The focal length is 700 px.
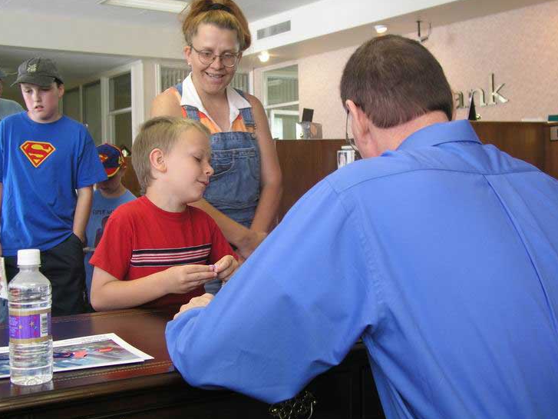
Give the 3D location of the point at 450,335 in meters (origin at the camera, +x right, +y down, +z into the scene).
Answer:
(0.21, 0.15, 0.84)

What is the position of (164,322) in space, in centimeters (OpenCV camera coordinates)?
(-23, 23, 142)

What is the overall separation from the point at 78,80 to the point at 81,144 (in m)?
11.2

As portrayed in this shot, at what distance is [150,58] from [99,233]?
27.5 ft

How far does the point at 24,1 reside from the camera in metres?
8.99

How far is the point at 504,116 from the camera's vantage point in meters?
7.73

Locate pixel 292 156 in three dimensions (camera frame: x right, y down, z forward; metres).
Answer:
(0.09, -0.38, 5.00)

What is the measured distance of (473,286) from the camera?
852 mm

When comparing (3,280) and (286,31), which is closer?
(3,280)

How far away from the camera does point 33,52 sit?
10.2 metres

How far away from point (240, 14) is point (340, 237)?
1349 millimetres

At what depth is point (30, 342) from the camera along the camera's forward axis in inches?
40.6

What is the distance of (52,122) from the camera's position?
2.74m

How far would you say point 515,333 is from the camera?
2.77ft

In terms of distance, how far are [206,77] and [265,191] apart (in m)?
0.38

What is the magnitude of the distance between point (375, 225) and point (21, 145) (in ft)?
6.87

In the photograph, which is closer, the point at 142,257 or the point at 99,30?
the point at 142,257

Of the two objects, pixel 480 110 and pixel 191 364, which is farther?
pixel 480 110

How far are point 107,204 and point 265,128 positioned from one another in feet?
4.85

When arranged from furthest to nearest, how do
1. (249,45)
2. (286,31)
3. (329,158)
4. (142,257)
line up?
(286,31), (329,158), (249,45), (142,257)

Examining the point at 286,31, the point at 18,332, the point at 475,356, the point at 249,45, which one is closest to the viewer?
the point at 475,356

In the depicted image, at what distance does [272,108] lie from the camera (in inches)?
471

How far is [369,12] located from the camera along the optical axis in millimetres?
8410
